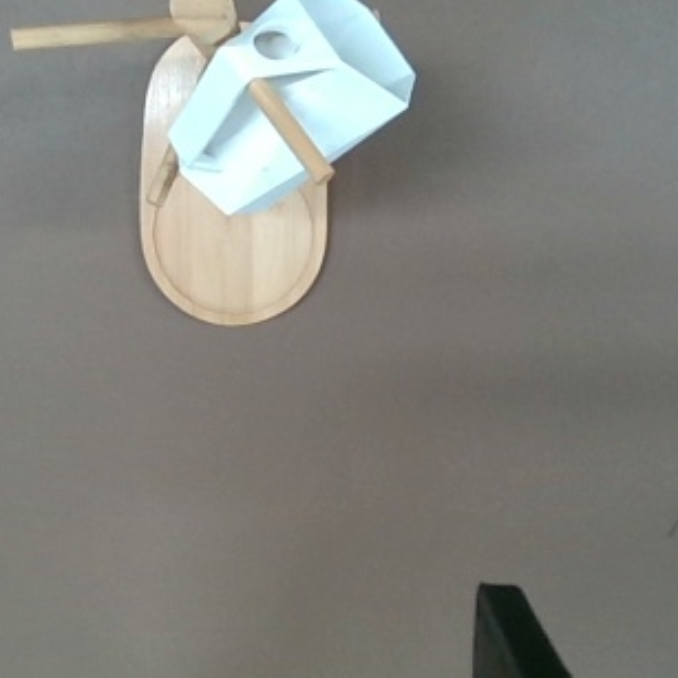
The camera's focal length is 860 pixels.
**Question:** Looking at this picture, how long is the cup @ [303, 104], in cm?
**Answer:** 12.0 centimetres

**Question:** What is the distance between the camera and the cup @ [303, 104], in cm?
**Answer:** 38.4 centimetres

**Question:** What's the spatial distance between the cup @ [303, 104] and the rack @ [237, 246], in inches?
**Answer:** 10.2 inches

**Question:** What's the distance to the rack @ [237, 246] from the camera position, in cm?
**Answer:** 63.7 centimetres

